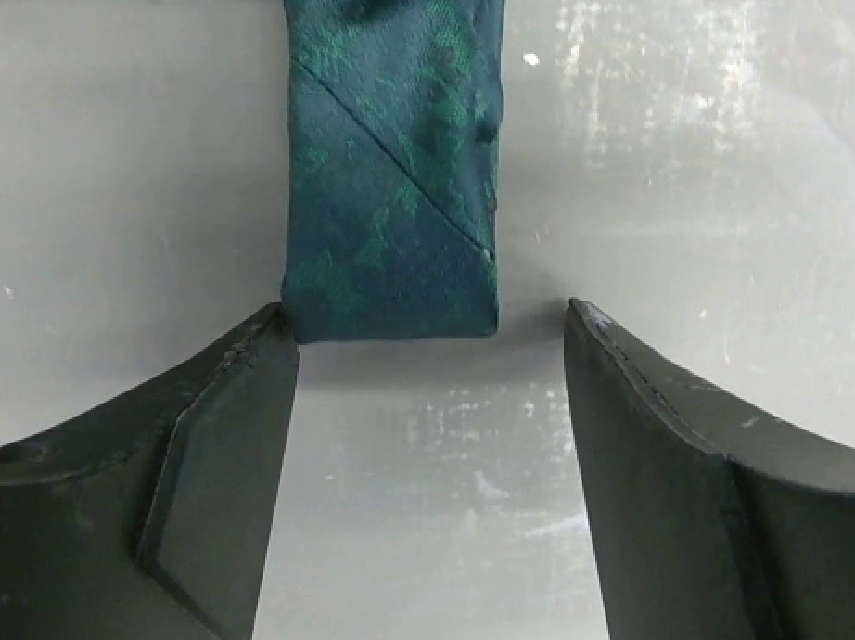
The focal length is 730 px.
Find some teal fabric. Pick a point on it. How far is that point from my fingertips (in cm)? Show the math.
Where the fingertips would meet: at (427, 320), depth ~ 14.9 cm
Teal fabric: at (395, 67), depth ~ 11.8 cm
Ahead = object depth - fingertip depth = 11.8 - 14.9 = -3.1 cm
Right of the fingertips ~ -0.5 cm
Down from the fingertips ~ -4.5 cm
Distance = sqrt(ahead**2 + right**2 + down**2) = sqrt((-3.1)**2 + (-0.5)**2 + (-4.5)**2) = 5.5 cm
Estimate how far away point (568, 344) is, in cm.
14.4
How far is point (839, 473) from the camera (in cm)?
6.5
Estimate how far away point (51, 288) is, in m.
0.15
